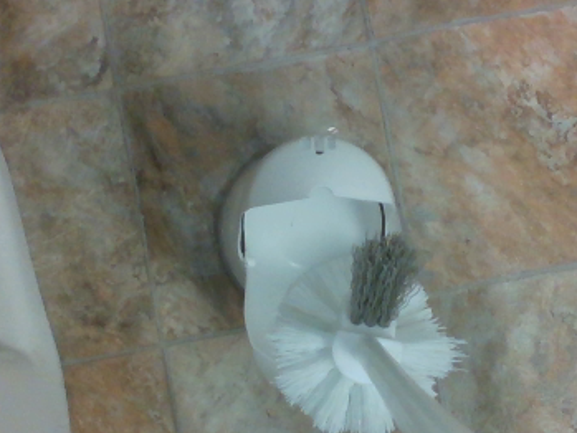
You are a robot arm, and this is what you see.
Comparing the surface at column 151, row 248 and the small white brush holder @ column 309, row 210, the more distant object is the surface at column 151, row 248.
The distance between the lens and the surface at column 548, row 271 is 0.759 meters.
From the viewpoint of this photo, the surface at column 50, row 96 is 0.776 meters away.
